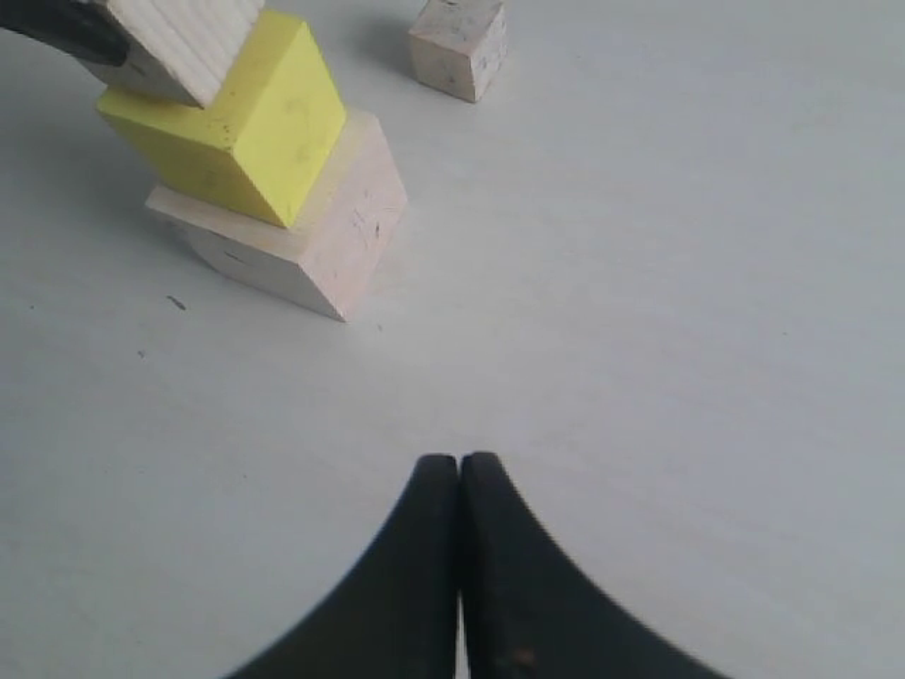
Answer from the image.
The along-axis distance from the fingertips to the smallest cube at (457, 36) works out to 11.9 inches.
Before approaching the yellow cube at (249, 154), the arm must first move 2.9 inches to the left and 1.5 inches up.
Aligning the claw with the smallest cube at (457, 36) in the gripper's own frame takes 0.2 inches to the right and 3.2 inches up.
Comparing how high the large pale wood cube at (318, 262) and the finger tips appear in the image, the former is higher.
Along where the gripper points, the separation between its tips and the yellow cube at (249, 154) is 6.2 inches.
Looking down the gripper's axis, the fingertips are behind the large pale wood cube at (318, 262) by 7.9 inches.
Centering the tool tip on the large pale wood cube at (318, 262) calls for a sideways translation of 2.3 inches to the left.
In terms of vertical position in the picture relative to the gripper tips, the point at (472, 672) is further down.
